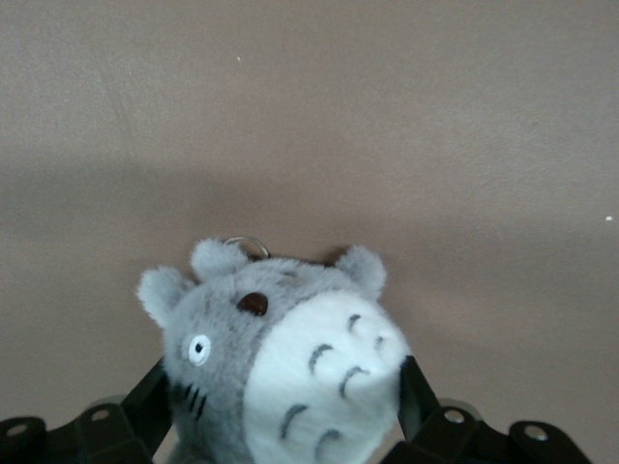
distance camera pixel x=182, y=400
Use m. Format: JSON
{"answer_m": 0.119}
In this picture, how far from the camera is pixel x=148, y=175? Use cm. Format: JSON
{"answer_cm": 16.1}
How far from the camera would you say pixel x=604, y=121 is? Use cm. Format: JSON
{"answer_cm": 16.1}
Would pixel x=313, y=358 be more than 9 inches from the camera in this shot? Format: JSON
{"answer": false}
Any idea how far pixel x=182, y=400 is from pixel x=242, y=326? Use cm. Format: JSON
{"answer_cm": 3.2}
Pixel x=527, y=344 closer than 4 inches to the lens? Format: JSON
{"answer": false}
